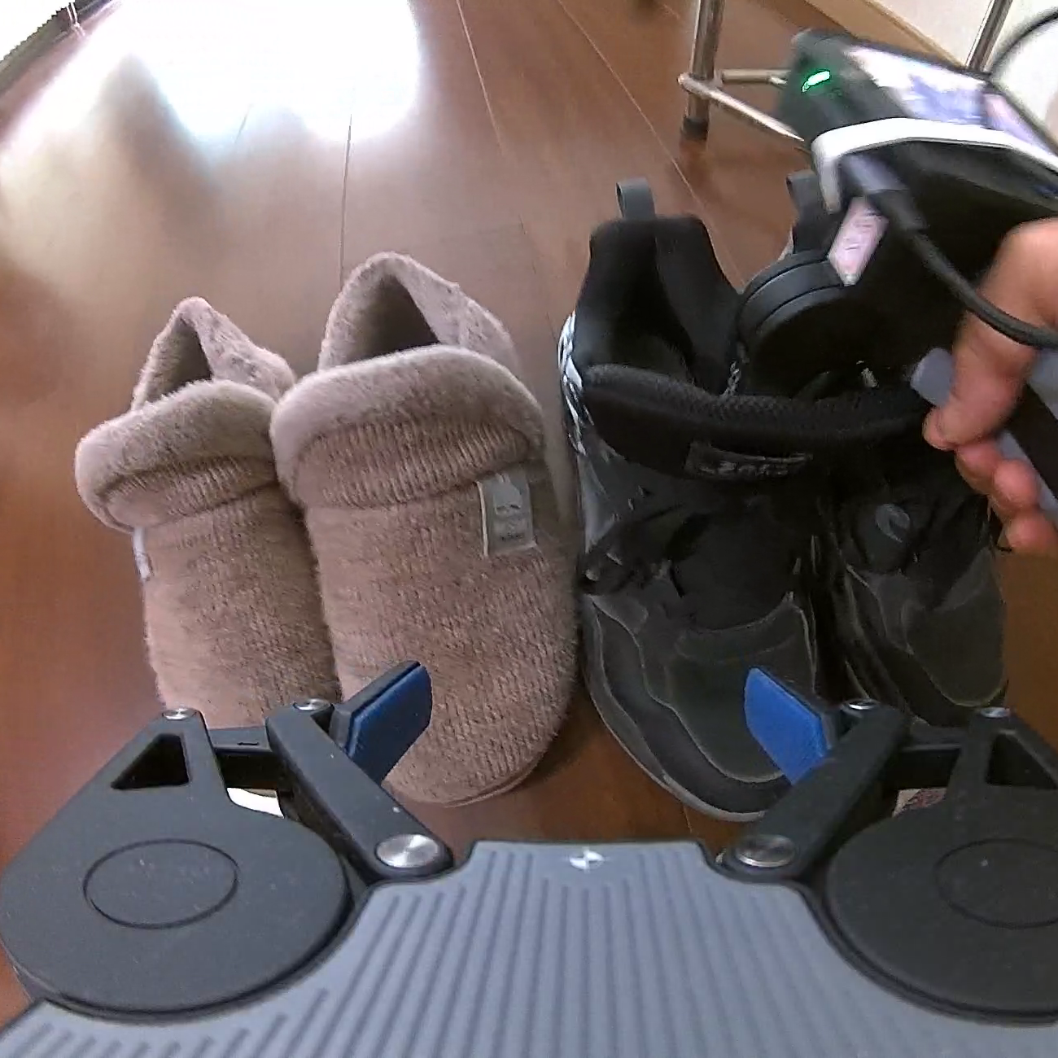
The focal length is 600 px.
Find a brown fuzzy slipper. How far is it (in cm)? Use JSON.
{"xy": [410, 449], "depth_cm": 23.2}
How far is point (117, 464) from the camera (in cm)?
21.0
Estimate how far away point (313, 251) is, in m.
0.425
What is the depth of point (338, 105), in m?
0.524
